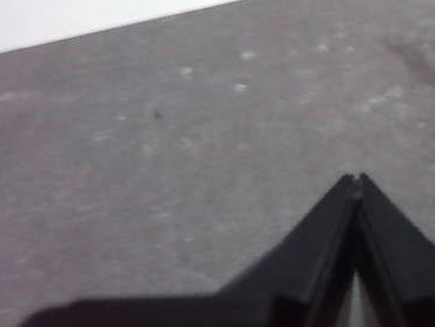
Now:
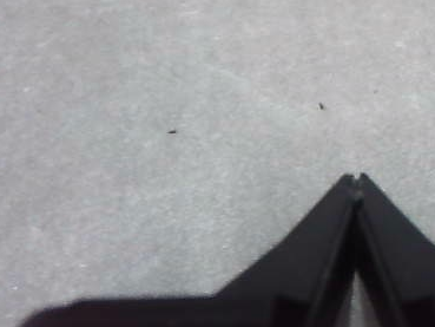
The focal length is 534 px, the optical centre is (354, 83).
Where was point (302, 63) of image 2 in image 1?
hidden
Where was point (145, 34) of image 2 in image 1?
[120, 242]
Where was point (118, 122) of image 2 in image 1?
out of view
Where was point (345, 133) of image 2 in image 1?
out of view
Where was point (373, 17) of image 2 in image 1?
hidden
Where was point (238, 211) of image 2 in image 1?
out of view
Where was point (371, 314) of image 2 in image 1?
on the gripper
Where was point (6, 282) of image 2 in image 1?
out of view
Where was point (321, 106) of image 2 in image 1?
hidden
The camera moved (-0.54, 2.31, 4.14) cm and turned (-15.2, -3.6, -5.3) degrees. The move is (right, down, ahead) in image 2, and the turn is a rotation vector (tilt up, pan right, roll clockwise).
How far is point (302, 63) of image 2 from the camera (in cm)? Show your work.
In image 1: hidden, so can't triangulate
Estimated depth ≈ 28.5 cm
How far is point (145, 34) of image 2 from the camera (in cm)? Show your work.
In image 1: (120, 242)
Lens distortion: small
With the camera's turn undone = (120, 242) rotated by (15.2, 3.6, 5.3) degrees = (160, 75)
Disparity in y = 75 − 34 = 41 px
Pixels from centre = 75 − 83 = -8 px
Depth = (focal length × move down − pixels from centre × move ahead) ÷ disparity = (534 × 2.31 − (-8) × 4.14) ÷ 41 = (1233.54 − (-33.12)) ÷ 41 = 1266.66 ÷ 41 = 30.9 cm
